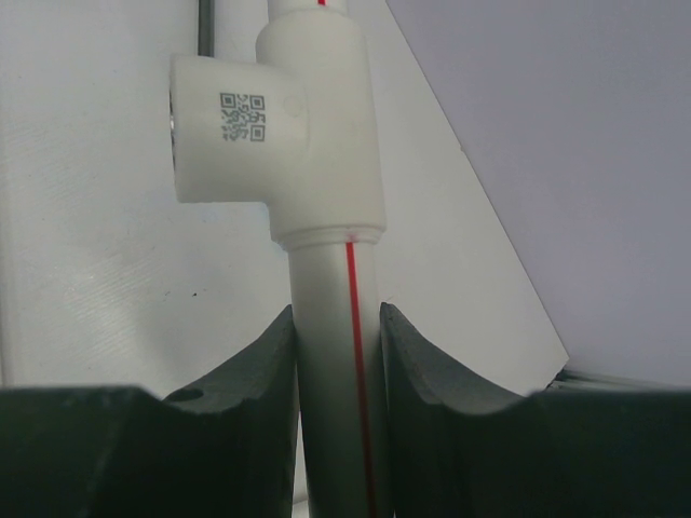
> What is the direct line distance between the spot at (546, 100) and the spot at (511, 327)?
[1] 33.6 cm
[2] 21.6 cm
[1] 33.6 cm
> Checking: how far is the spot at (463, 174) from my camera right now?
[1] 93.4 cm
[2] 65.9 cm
[2] 65.9 cm
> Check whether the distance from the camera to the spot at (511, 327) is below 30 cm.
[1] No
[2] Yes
[1] No
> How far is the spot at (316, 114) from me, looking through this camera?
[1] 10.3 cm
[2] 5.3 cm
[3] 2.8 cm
[1] 10.3 cm
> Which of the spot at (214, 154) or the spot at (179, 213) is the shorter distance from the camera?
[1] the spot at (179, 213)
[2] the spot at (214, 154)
[2] the spot at (214, 154)
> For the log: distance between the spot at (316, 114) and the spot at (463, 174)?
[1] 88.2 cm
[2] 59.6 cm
[2] 59.6 cm
